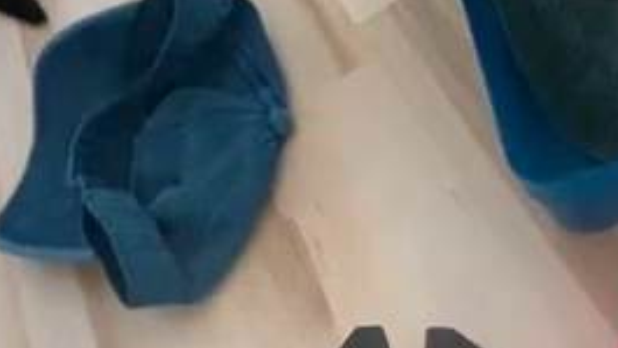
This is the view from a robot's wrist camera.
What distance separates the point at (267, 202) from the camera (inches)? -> 17.2
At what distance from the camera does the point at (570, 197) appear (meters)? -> 0.306
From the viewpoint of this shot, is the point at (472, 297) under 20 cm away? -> No.
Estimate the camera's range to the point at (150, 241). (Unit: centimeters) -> 43.3
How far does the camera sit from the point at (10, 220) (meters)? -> 0.501
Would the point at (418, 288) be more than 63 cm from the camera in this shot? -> No.
